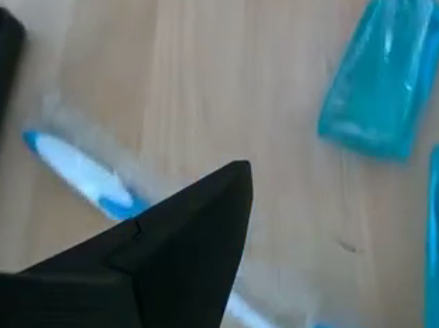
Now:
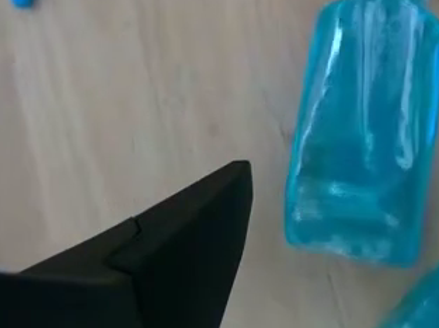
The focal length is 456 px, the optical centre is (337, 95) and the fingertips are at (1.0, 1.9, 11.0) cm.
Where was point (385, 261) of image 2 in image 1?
[385, 157]
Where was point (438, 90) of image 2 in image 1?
[437, 51]
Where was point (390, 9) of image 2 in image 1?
out of view
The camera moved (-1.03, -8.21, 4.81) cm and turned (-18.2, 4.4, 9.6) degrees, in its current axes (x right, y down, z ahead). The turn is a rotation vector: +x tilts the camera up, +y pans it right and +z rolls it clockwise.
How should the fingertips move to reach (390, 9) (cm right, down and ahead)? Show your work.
In image 1: out of view, so can't triangulate
Depth by eye ≈ 11.6 cm
Right of the camera = (x − centre x) × depth / focal length = (390 − 337) × 11.6 / 456 = 1.3 cm
Down from the camera = (y − centre y) × depth / focal length = (9 − 95) × 11.6 / 456 = -2.2 cm
From the fingertips = (right, down, depth) − fingertips = (1.3, -2.2, 11.6) − (1.0, 1.9, 11.0) = (0.3, -4.1, 0.6) cm
Between the fingers? no
